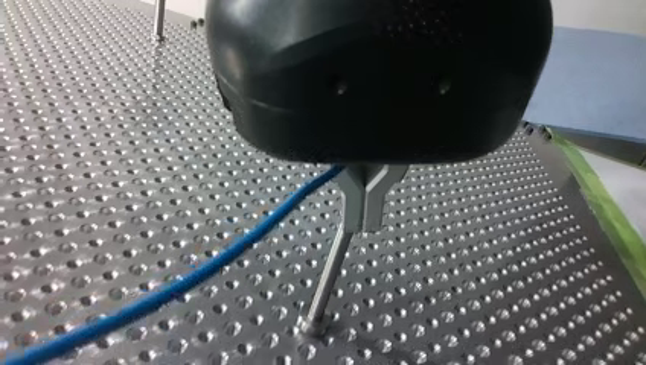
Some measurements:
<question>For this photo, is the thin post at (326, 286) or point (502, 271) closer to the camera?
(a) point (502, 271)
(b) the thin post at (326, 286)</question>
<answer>b</answer>
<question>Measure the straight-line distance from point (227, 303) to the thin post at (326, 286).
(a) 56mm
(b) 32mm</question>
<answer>a</answer>
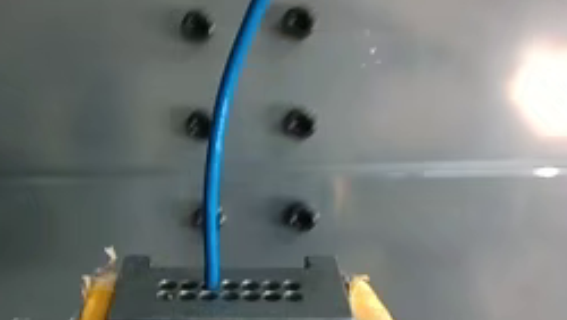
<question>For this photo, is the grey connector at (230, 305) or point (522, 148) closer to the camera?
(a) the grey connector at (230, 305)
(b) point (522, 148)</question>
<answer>a</answer>
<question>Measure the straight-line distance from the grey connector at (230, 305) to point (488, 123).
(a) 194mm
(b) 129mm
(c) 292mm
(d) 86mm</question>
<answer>b</answer>
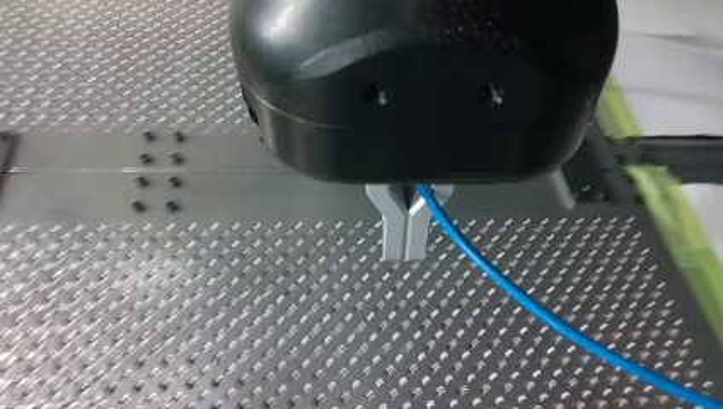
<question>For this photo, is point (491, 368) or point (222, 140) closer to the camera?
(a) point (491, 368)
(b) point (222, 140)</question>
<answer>a</answer>
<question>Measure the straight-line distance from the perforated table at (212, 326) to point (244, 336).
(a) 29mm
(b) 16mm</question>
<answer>a</answer>
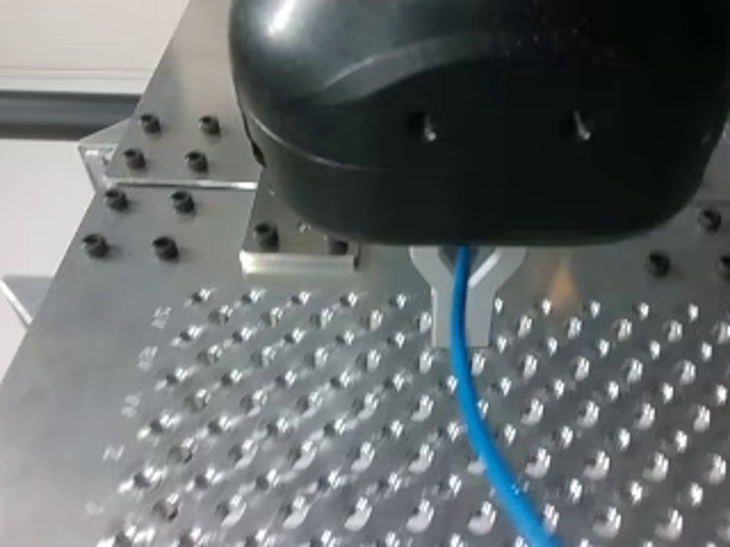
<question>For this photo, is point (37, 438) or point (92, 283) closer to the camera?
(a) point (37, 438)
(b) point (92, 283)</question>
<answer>a</answer>
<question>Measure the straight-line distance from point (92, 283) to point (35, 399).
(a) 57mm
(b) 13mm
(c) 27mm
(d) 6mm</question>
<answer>a</answer>
